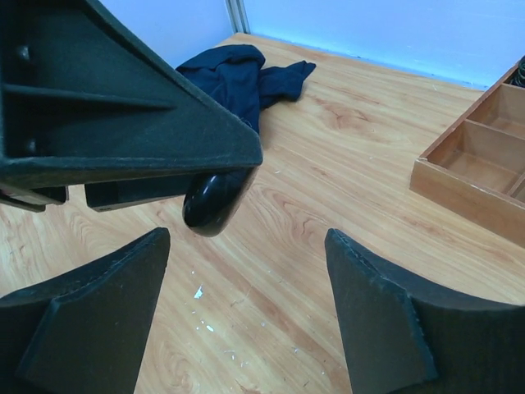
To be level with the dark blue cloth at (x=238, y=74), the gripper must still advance 394 millimeters.
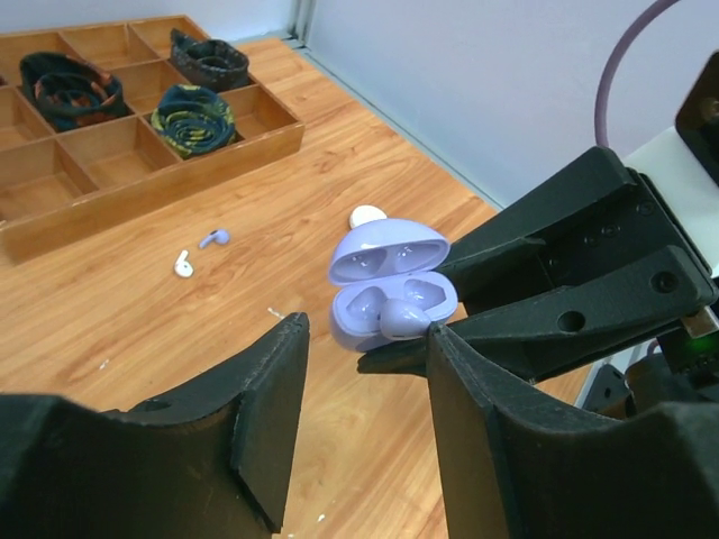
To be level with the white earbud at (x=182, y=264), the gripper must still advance 198 millimeters.
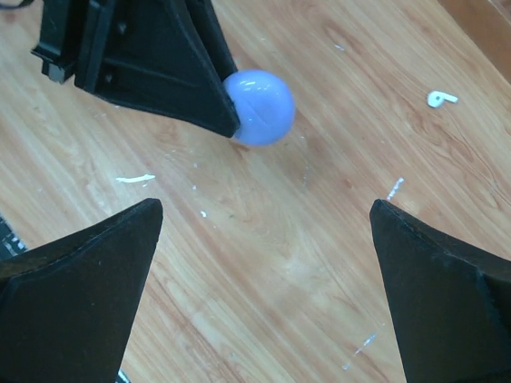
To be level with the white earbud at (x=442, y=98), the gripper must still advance 202 millimeters.
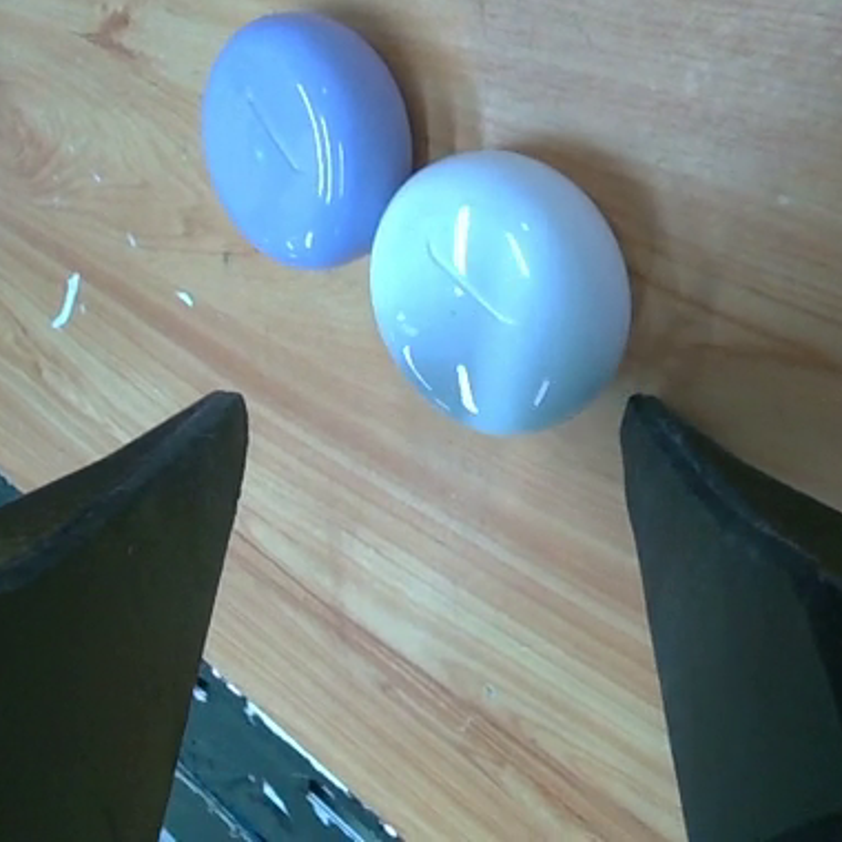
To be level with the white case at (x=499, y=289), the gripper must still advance 9 millimeters.
